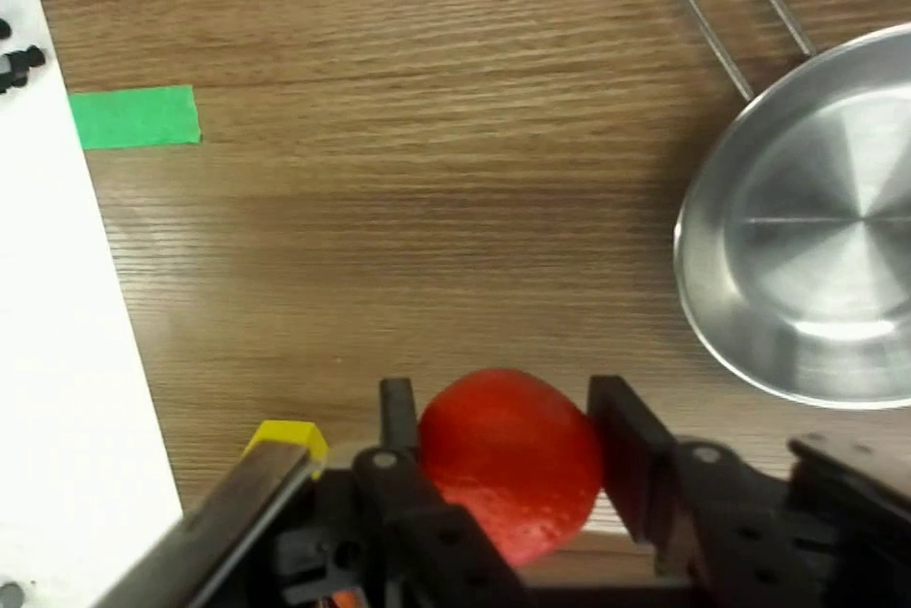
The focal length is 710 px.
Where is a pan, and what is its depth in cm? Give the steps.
Location: (840, 220)
Endpoints: (838, 46), (838, 407)
Size in pixels = 407 - 46 = 361 px
Real size ≈ 13.1 cm
Depth = focal length * real size / size in pixels = 710 * 13.1 / 361 = 25.8 cm
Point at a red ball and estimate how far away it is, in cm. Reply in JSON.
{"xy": [510, 438], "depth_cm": 15.0}
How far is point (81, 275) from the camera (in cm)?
112.3
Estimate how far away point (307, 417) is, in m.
0.356
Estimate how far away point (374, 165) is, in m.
0.291
